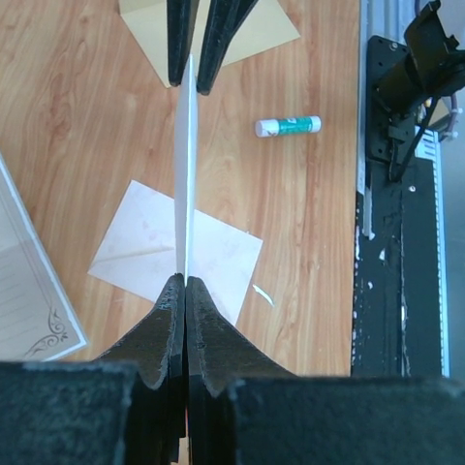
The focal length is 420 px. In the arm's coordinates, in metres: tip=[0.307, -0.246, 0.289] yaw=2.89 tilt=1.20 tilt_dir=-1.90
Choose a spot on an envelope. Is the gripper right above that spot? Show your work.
Envelope: at (135, 261)
Where the gripper would land: (127, 336)
Offset right in the image ≈ 0.003 m
Offset up in the image ≈ 0.075 m
Image right, in the arm's axes = (cos(yaw), sin(yaw)) = (cos(2.89), sin(2.89)) = (-0.969, 0.249)
Image up, in the arm's axes = (-sin(yaw), cos(yaw)) = (-0.249, -0.969)
Move = offset right × image right + offset up × image up = 0.003 × (-0.969, 0.249) + 0.075 × (-0.249, -0.969) = (-0.022, -0.072) m
Target = tip + move = (0.307, -0.246) + (-0.022, -0.072) = (0.285, -0.318) m
Distance to move = √((-0.022)² + (-0.072)²) = 0.075 m
Lined up (within 0.02 m)? 0.075 ≥ 0.02, so no
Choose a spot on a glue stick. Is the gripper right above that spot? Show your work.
Glue stick: at (271, 128)
Where the gripper would land: (127, 336)
Offset right in the image ≈ 0.155 m
Offset up in the image ≈ 0.243 m
Image right, in the arm's axes = (cos(yaw), sin(yaw)) = (cos(2.89), sin(2.89)) = (-0.969, 0.249)
Image up, in the arm's axes = (-sin(yaw), cos(yaw)) = (-0.249, -0.969)
Move = offset right × image right + offset up × image up = 0.155 × (-0.969, 0.249) + 0.243 × (-0.249, -0.969) = (-0.211, -0.197) m
Target = tip + move = (0.307, -0.246) + (-0.211, -0.197) = (0.096, -0.443) m
Distance to move = √((-0.211)² + (-0.197)²) = 0.289 m
Lined up (within 0.02 m)? 0.289 ≥ 0.02, so no
